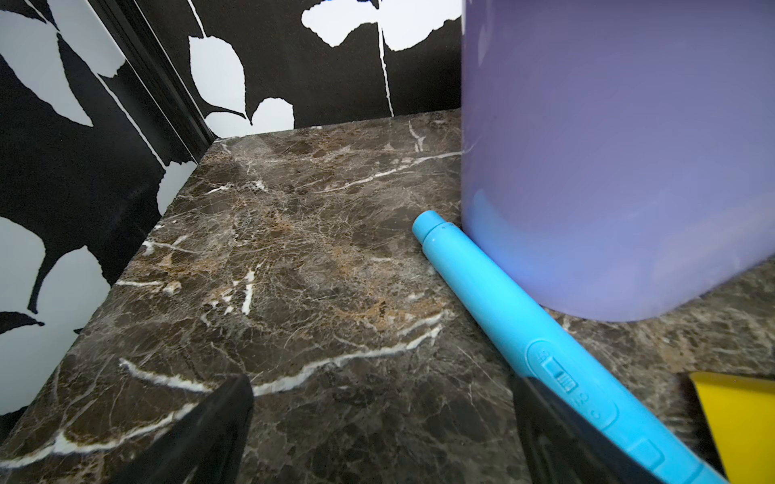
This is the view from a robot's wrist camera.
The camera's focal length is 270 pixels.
Input: What translation, sideways and vertical only, points the jaws at the purple scoop? Round it. Say it as you would aloud.
Output: seven centimetres right and nine centimetres up
